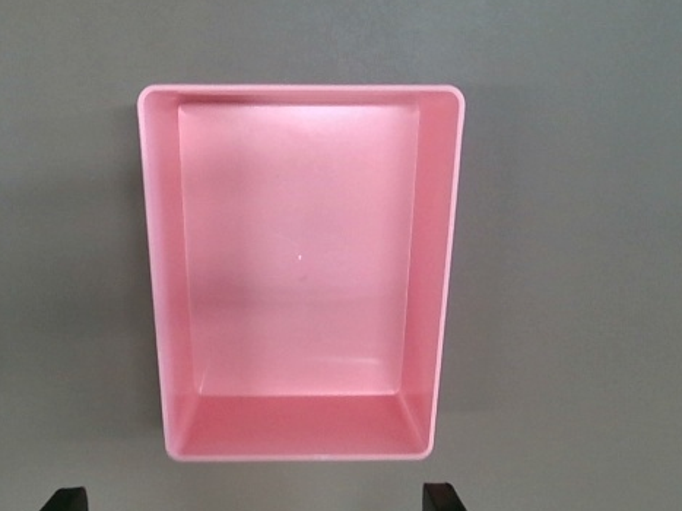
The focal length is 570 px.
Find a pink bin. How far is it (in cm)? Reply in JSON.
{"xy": [301, 202], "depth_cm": 53.5}
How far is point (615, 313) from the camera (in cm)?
57.4
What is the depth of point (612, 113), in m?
0.508
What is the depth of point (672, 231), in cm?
54.6
